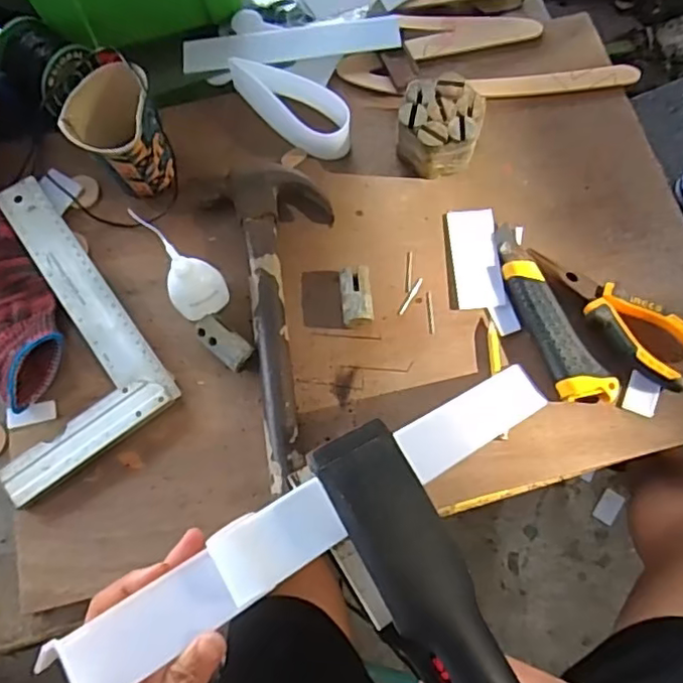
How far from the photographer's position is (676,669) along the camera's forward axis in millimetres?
471

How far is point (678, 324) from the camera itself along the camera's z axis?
1.588 feet

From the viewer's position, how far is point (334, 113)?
0.546 m

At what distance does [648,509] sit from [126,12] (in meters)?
0.759

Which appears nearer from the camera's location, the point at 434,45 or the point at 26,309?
the point at 26,309

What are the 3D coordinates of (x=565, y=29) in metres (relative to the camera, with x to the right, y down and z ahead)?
(0.217, -0.302, 0.598)

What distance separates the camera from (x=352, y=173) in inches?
22.27

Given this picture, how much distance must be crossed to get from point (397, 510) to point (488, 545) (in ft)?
2.946

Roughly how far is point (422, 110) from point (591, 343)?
0.786 feet

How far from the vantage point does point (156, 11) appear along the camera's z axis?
0.601 metres

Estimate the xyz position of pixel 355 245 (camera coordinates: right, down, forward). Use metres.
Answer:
(0.012, -0.085, 0.545)

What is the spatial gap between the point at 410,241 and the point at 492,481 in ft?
0.703

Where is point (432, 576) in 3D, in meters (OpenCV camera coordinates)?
(0.049, 0.127, 0.333)

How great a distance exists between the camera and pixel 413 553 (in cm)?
33.5

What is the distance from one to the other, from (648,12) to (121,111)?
129.8cm

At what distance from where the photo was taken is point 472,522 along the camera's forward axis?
120.6cm

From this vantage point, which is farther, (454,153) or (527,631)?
(527,631)

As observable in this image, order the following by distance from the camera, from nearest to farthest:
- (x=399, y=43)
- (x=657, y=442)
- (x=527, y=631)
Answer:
(x=657, y=442)
(x=399, y=43)
(x=527, y=631)

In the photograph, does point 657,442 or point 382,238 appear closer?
point 657,442

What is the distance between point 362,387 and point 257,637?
10.55 inches

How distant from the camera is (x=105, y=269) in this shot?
0.545 meters

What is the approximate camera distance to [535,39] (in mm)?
598

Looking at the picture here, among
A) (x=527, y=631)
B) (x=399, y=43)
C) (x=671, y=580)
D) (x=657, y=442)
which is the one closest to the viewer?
(x=657, y=442)
